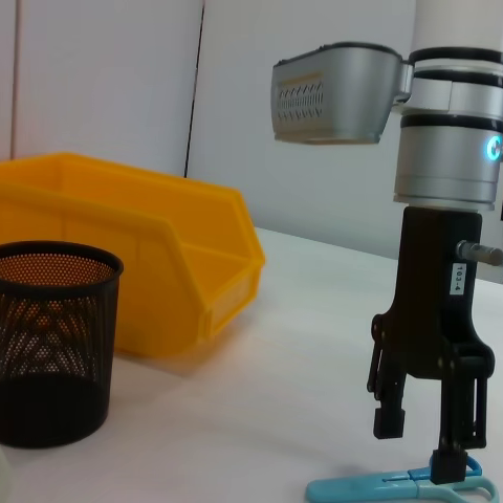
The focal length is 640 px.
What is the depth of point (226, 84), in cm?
91.2
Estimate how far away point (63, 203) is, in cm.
47.2
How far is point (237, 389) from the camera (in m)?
0.485
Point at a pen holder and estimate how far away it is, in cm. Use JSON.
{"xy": [48, 335], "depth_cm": 36.5}
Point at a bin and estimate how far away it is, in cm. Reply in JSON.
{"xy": [138, 242], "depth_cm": 46.7}
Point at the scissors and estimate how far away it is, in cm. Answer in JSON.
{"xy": [399, 487], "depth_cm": 39.1}
